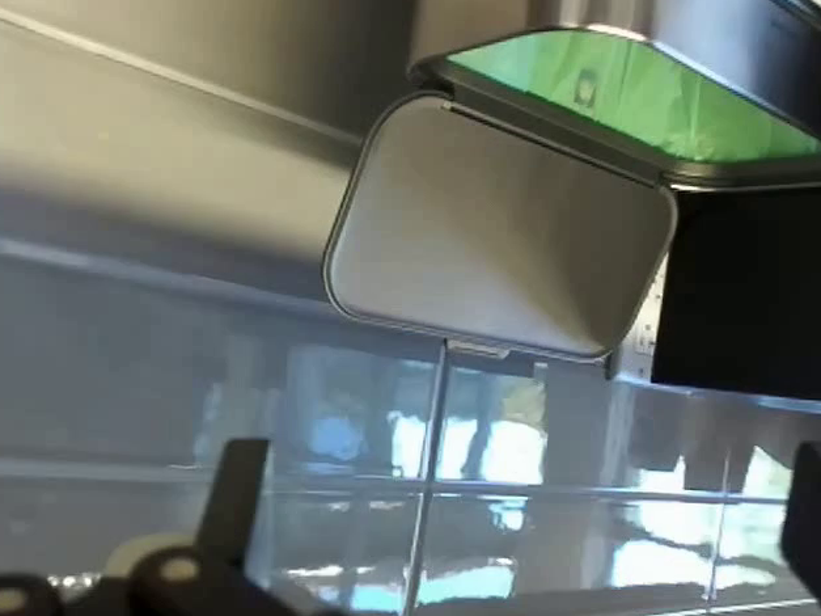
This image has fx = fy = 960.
the lid at (499,244) distance to camera = 51 centimetres
width (the lid at (499,244)) = 11 centimetres
